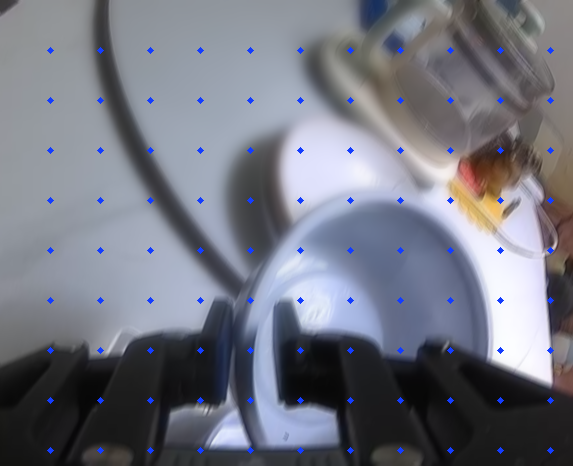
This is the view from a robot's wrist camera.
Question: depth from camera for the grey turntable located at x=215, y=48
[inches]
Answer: around 19.7 inches

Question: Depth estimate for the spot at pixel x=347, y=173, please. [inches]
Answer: around 18.7 inches

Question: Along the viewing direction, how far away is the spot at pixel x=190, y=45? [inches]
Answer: around 18.8 inches

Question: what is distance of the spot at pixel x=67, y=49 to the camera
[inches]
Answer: around 16.0 inches

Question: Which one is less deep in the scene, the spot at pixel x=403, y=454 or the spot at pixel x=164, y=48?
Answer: the spot at pixel x=403, y=454

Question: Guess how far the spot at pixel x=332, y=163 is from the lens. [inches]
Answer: around 18.2 inches

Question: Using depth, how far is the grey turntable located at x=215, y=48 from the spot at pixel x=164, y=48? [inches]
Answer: around 2.6 inches

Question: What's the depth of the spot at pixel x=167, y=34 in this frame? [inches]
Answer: around 18.4 inches

